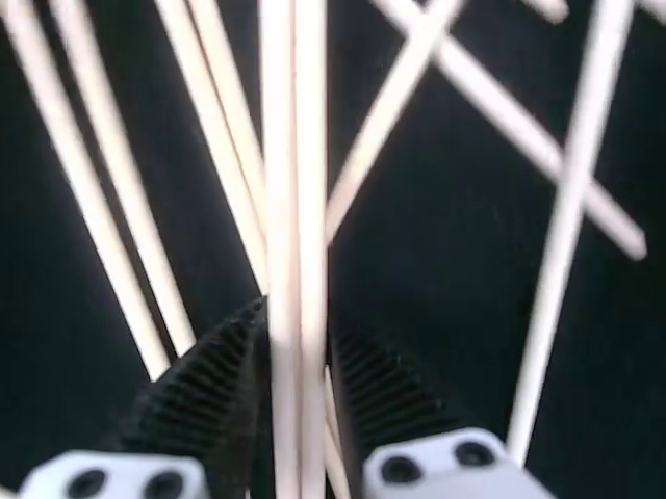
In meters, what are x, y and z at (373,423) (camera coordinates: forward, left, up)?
(0.089, -0.009, -0.034)

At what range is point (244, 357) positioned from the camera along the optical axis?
10.6 cm

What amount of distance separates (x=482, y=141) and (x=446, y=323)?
53 mm

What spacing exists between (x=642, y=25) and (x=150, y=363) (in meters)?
0.161

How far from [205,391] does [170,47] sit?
81mm

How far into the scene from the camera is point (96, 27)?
0.114 meters

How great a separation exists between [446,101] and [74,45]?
0.093 meters

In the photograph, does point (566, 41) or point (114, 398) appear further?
point (114, 398)

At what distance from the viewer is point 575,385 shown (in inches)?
5.78

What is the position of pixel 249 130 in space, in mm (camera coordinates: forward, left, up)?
(122, 20, 29)

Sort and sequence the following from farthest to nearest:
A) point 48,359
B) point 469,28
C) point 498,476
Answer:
point 48,359
point 469,28
point 498,476

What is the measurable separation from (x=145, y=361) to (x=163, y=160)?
0.200 ft

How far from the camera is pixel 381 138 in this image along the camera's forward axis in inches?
4.84

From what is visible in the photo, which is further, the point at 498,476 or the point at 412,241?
the point at 412,241

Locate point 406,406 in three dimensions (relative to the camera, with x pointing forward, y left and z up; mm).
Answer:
(92, -15, -32)

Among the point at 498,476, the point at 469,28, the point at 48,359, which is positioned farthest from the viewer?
the point at 48,359

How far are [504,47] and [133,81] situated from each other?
0.301ft

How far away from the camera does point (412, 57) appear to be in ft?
0.384

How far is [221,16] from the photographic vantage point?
11.3 cm

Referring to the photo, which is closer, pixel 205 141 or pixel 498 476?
pixel 498 476

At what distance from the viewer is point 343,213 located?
0.129m

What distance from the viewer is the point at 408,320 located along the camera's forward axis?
0.139m

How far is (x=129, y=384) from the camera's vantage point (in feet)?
0.473
